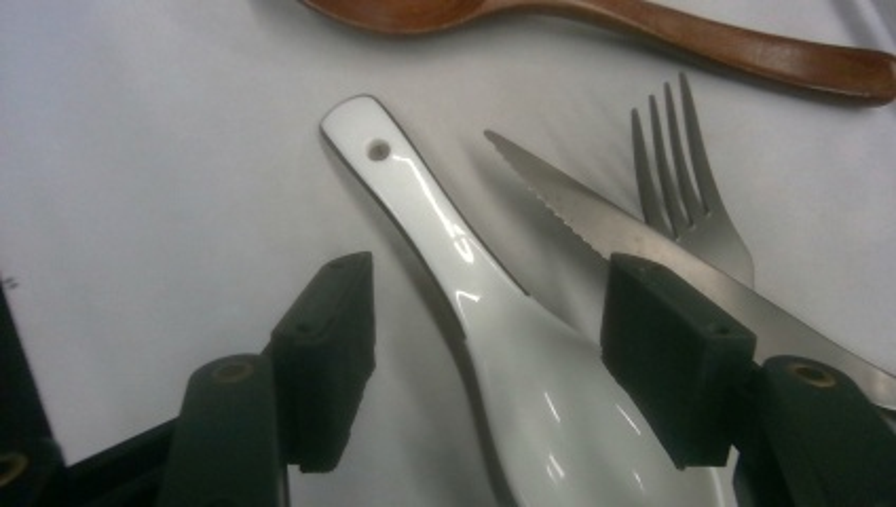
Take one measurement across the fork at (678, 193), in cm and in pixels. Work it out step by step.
Physical size ≈ 2.1 cm
Edge pixels: (642, 207), (712, 182)
Apparent size = sqrt((712 - 642)^2 + (207 - 182)^2) = 74 px
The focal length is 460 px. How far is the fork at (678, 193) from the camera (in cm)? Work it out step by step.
Distance from the camera = focal length * physical size / apparent size = 460 * 2.1 / 74 = 13.1 cm
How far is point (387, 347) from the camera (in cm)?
11.7
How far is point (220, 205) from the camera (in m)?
0.119
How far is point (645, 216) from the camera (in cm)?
12.5
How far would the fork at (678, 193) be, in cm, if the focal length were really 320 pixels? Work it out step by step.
Distance from the camera = focal length * physical size / apparent size = 320 * 2.1 / 74 = 9.1 cm
